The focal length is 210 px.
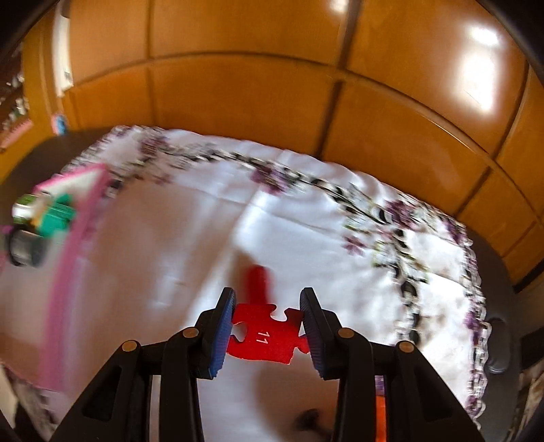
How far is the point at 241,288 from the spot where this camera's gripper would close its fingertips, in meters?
0.06

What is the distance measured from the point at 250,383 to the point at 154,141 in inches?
15.78

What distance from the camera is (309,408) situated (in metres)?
0.12

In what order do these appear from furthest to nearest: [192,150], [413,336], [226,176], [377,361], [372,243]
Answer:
[192,150] > [226,176] > [372,243] > [413,336] > [377,361]

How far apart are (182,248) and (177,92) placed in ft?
1.15

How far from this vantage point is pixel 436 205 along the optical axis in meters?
0.36

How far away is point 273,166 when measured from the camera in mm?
299

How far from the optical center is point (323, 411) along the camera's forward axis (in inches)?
4.84

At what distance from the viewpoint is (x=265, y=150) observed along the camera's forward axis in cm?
32.7

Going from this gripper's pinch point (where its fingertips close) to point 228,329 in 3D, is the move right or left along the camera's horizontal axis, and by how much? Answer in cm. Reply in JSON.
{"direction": "left", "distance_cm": 2.0}

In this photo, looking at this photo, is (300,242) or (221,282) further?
(300,242)

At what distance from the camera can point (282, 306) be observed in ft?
0.59

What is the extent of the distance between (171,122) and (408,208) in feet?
1.68

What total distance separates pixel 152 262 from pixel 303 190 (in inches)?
8.10

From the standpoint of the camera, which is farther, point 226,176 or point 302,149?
point 302,149

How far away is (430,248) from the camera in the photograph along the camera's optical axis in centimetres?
24.7

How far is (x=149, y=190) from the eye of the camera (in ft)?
0.78

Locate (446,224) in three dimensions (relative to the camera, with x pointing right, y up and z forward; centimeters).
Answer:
(34.1, 2.5, 28.9)

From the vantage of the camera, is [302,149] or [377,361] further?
[302,149]

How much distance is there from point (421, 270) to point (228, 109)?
1.383 ft

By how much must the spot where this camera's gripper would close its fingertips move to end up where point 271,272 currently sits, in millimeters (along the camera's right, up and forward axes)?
(3, 4, 70)

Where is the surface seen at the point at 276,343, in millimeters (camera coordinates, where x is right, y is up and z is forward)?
(5, -55, 99)

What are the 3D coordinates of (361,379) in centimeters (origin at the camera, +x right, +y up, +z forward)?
(3.0, -4.5, 5.1)

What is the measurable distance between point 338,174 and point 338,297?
0.667 ft

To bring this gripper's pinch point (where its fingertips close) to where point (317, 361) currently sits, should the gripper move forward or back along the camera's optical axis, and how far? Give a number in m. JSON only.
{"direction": "back", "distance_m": 0.054}

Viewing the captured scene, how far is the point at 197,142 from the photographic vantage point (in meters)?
0.33

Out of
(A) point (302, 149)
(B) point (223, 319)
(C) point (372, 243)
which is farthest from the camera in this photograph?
(A) point (302, 149)
